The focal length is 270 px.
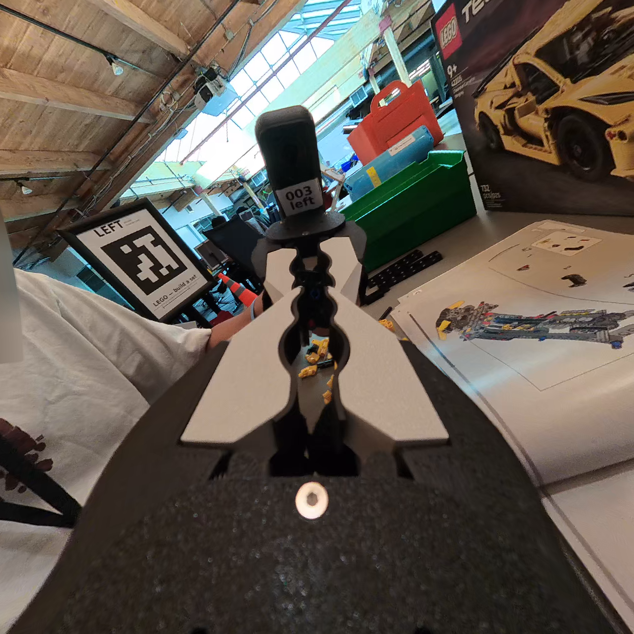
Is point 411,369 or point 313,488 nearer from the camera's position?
point 313,488

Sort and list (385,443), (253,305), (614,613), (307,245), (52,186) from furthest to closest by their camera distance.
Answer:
(52,186), (253,305), (307,245), (614,613), (385,443)

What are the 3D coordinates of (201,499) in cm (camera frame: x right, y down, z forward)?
(-2.2, 3.4, 5.0)

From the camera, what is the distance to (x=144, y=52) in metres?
3.600

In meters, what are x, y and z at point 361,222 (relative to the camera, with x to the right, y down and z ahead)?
(0.077, -0.163, 0.459)

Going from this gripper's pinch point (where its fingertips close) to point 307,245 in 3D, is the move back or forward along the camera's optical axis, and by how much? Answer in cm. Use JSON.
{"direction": "forward", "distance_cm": 7.3}

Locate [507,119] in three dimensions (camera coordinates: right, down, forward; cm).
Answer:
(22.1, -22.9, 30.8)

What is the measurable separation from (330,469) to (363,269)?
0.160m

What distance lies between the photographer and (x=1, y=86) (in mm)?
2607

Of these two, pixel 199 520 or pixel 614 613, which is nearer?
pixel 199 520

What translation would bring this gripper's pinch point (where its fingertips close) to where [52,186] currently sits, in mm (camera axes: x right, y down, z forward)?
(-4620, -2271, 4491)

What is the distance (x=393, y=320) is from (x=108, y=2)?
4.165m

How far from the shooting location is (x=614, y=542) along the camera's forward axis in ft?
0.376

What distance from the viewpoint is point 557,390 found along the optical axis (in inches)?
5.59

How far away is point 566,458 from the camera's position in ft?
0.425

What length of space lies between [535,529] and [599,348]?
6.06 inches

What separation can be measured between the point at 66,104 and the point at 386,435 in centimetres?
500.9

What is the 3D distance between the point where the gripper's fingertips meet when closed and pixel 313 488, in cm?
11.2

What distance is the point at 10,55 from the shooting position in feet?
8.749

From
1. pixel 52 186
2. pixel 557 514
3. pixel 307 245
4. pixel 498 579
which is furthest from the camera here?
pixel 52 186

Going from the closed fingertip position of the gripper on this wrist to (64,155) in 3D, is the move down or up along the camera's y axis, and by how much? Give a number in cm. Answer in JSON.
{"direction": "up", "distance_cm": 257.3}

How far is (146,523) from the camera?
4.7cm

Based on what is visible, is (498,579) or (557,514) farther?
(557,514)

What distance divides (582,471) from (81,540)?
0.195 m

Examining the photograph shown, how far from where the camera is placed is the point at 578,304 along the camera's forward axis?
196mm

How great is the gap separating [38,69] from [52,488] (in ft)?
15.992

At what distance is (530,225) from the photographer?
334 millimetres
